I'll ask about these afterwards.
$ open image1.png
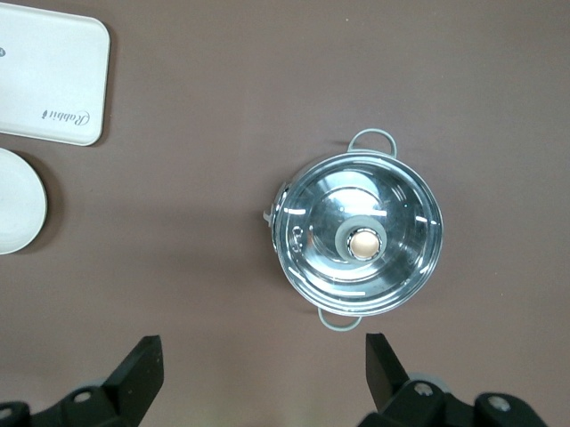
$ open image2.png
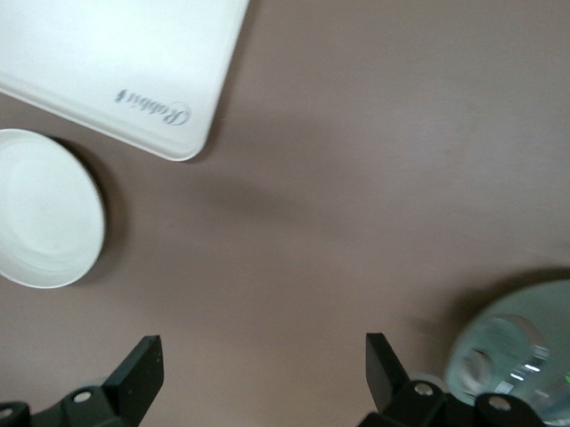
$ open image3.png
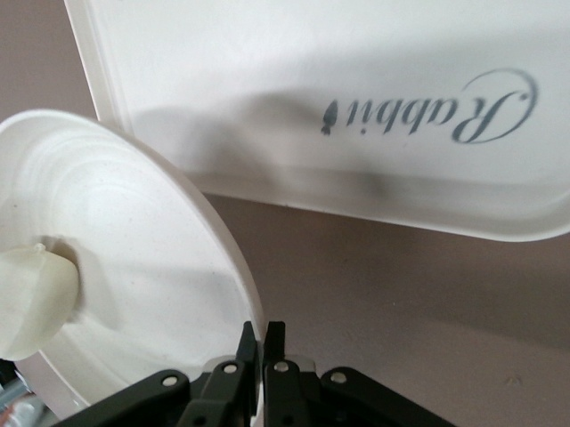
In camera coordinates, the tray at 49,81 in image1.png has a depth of 0.614 m.
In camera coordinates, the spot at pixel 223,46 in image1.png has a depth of 0.598 m.
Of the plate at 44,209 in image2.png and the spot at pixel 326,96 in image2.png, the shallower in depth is the spot at pixel 326,96 in image2.png.
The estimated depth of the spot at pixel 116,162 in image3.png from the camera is 0.165 m.
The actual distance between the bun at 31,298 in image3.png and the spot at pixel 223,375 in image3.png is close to 0.145 m.
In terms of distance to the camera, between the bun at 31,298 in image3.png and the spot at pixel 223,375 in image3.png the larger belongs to the bun at 31,298 in image3.png.
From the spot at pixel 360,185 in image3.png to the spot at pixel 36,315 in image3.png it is 0.194 m.
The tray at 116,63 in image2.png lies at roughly 0.379 m from the camera.
